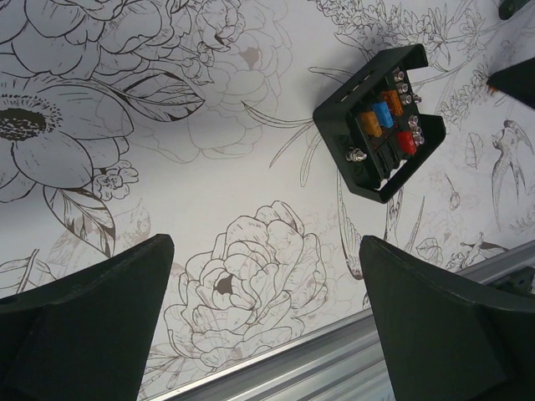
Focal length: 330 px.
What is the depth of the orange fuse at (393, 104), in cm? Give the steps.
Actual size ≈ 1.9 cm
Edges: (387, 91), (399, 115)
Size in the image = sqrt((399 - 387)^2 + (115 - 91)^2) = 27 px
Distance = focal length * actual size / size in the image = 330 * 1.9 / 27 = 23.2 cm
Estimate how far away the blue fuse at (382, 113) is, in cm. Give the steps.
Actual size ≈ 1.9 cm
Edges: (378, 102), (387, 127)
Size in the image = sqrt((387 - 378)^2 + (127 - 102)^2) = 27 px
Distance = focal length * actual size / size in the image = 330 * 1.9 / 27 = 23.2 cm
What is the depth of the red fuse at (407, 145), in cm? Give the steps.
Actual size ≈ 1.9 cm
Edges: (403, 131), (410, 153)
Size in the image = sqrt((410 - 403)^2 + (153 - 131)^2) = 23 px
Distance = focal length * actual size / size in the image = 330 * 1.9 / 23 = 27.3 cm
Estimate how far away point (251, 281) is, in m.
0.245
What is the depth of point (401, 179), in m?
0.260
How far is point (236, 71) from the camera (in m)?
0.199
